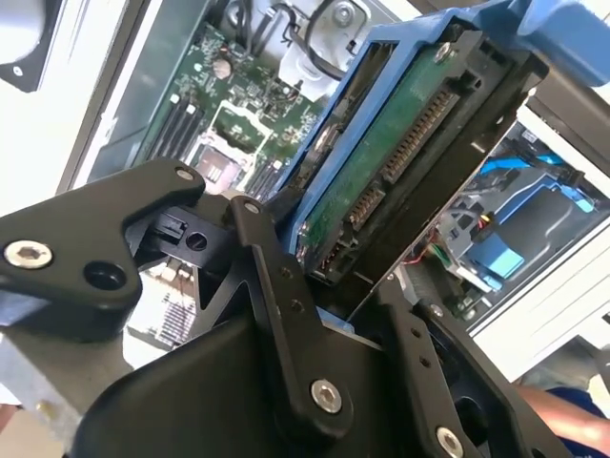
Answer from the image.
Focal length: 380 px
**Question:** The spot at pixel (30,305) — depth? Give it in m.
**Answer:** 0.060 m.

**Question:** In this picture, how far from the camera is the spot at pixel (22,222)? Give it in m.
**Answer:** 0.069 m.

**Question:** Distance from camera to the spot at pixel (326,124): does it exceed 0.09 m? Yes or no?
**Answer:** Yes.

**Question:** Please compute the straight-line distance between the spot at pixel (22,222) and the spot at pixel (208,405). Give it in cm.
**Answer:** 4.7 cm.

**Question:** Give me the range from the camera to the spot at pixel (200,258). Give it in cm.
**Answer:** 10.8 cm.

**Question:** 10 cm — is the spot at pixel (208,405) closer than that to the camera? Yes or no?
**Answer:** Yes.

